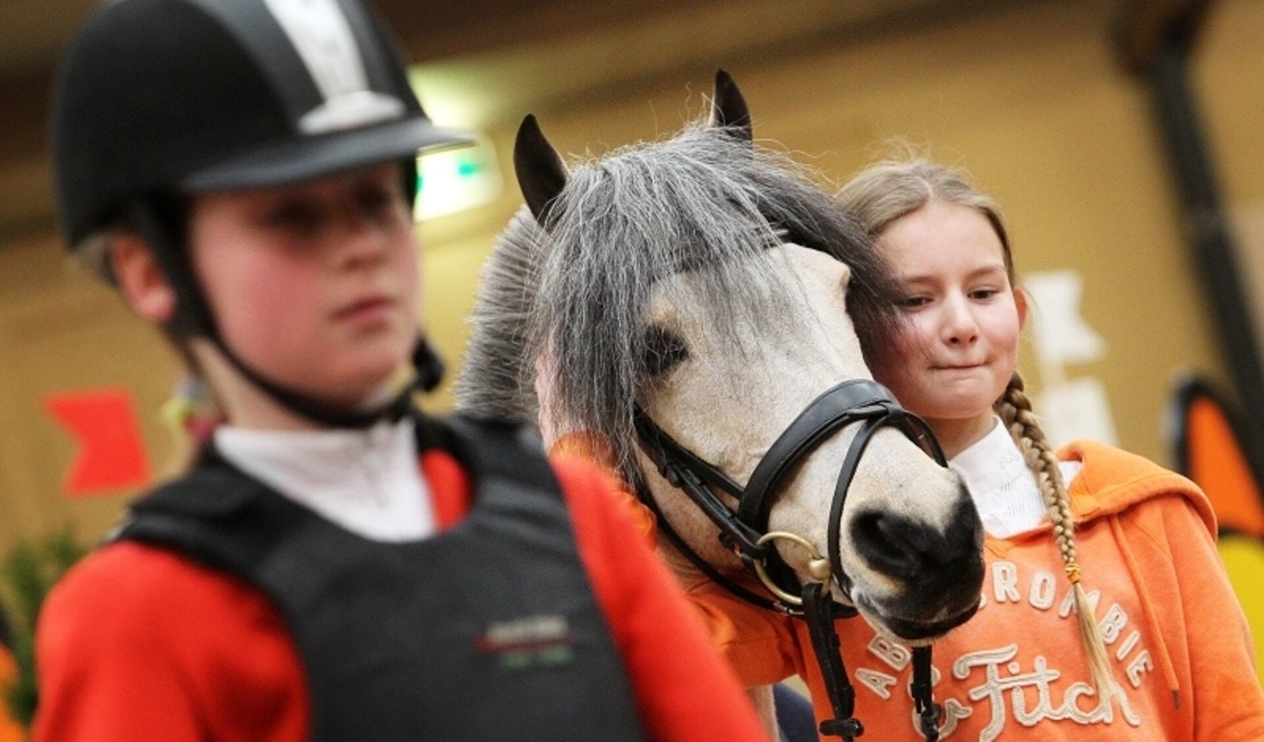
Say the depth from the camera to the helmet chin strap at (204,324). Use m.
1.67

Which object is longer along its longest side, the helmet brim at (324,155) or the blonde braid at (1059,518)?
blonde braid

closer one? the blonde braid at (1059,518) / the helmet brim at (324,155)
helmet brim

